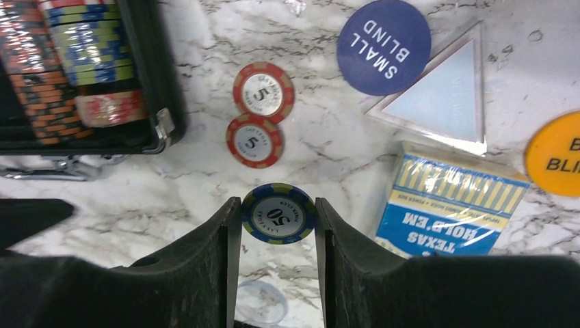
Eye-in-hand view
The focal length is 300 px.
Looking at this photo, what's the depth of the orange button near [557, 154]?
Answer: 15.8cm
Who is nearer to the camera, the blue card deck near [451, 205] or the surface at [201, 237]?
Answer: the surface at [201, 237]
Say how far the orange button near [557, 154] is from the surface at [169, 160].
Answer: 24.7cm
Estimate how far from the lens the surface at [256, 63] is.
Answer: 17.9cm
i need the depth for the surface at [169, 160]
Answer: 22.9cm
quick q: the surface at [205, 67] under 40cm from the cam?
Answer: yes
